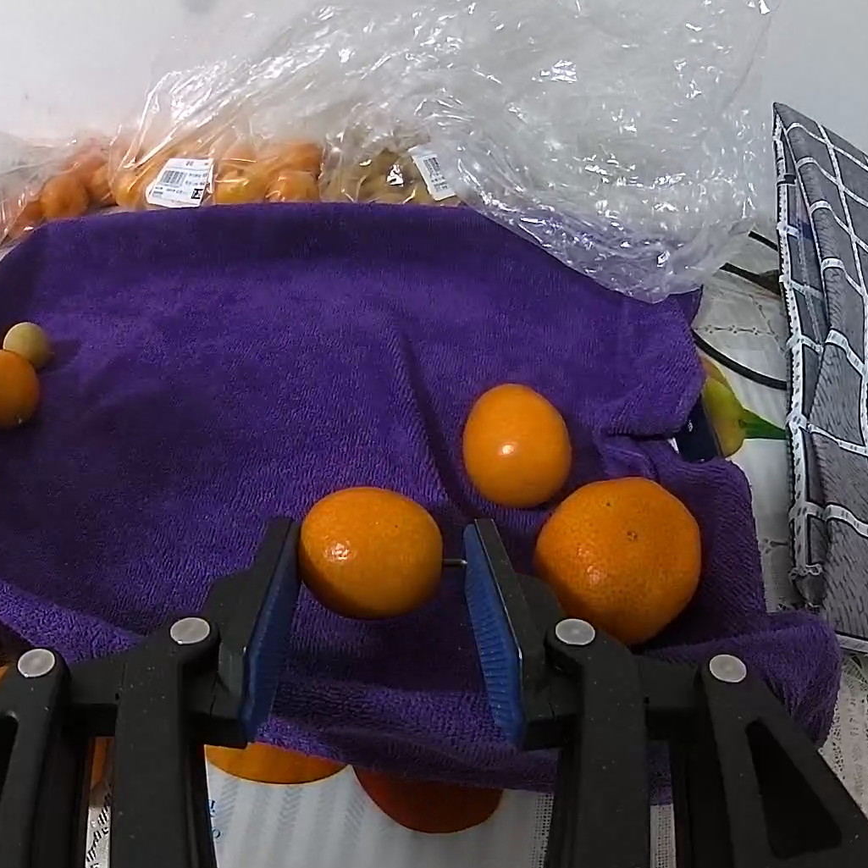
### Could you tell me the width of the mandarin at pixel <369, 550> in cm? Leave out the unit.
3.1

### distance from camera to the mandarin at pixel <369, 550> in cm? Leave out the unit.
10.5

